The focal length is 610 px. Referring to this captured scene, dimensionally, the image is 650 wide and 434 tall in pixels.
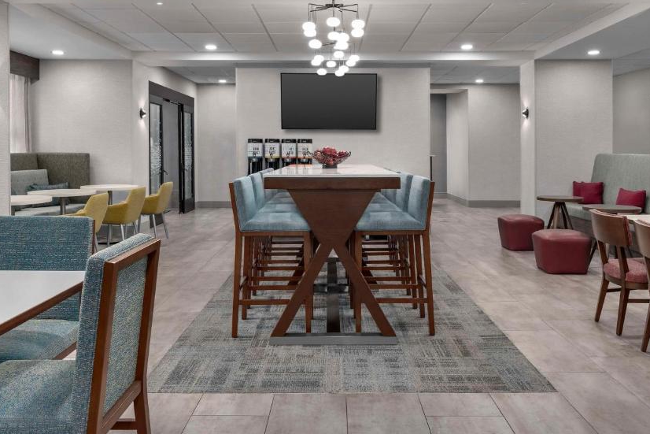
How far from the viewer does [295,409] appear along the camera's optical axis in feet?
9.31

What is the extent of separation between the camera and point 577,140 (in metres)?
9.43

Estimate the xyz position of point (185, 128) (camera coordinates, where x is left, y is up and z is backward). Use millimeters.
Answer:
(2891, 1827, -12623)

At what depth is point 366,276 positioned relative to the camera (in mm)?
4547

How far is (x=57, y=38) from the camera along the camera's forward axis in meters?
7.65

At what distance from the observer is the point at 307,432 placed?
8.54 ft

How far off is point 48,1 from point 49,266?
4339 mm

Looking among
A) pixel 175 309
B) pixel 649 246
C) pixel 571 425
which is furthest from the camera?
pixel 175 309

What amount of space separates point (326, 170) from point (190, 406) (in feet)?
6.99

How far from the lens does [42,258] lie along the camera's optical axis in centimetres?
261

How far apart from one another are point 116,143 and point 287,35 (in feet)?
10.6

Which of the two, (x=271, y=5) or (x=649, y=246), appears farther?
(x=271, y=5)

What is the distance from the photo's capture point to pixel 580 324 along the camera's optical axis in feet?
13.8

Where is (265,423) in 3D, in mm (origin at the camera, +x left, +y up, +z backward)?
(259, -900, -2698)

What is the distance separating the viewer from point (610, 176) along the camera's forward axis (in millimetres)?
8723

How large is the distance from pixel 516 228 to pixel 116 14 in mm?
5357

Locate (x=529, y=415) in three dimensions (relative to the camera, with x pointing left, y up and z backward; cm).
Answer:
(-91, -88, -274)

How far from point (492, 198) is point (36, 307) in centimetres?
1294

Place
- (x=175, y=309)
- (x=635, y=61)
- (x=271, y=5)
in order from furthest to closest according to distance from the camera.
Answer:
(x=635, y=61), (x=271, y=5), (x=175, y=309)

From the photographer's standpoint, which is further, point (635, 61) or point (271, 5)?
point (635, 61)

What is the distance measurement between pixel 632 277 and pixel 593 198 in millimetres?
5493

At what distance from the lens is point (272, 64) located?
33.3 feet

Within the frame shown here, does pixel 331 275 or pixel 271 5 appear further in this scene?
pixel 271 5
